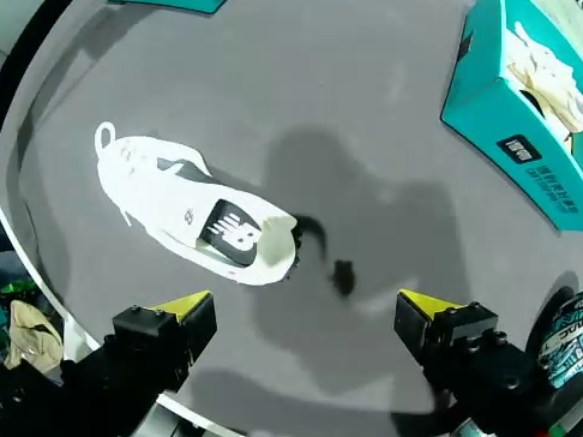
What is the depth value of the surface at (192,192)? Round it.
23 centimetres
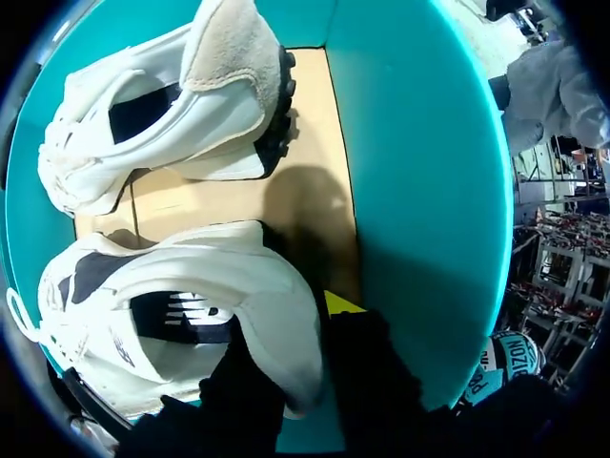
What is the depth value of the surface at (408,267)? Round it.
10 centimetres
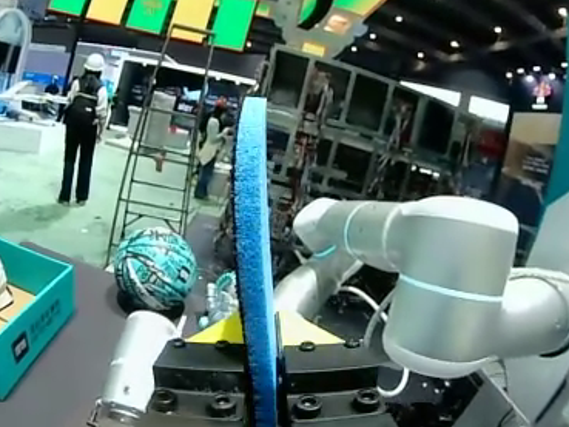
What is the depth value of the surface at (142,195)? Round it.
348 centimetres
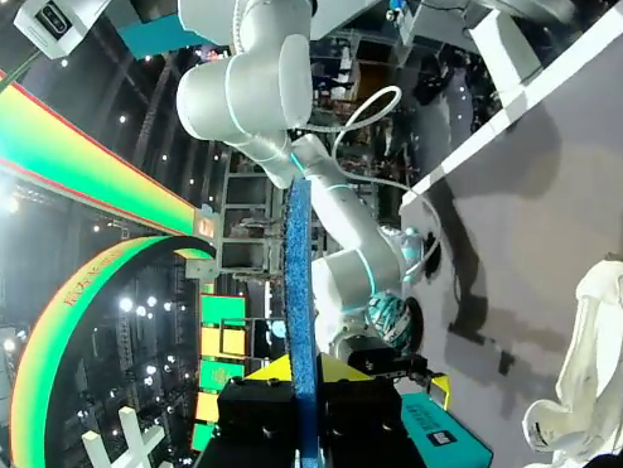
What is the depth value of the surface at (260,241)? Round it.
230 centimetres
